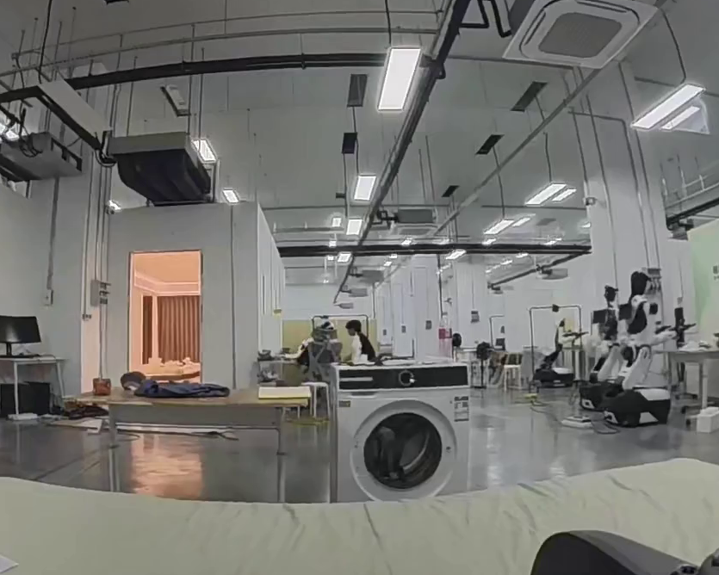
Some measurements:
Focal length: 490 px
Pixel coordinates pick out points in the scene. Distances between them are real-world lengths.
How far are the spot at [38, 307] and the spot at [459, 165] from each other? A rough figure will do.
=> About 873 cm.
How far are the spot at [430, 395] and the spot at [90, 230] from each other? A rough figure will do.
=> About 593 cm.
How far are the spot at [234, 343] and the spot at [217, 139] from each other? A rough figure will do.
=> About 453 cm.
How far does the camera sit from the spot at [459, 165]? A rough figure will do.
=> About 1055 cm.
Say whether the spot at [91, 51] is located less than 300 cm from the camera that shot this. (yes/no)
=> No.
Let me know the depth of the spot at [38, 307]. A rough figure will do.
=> About 574 cm.
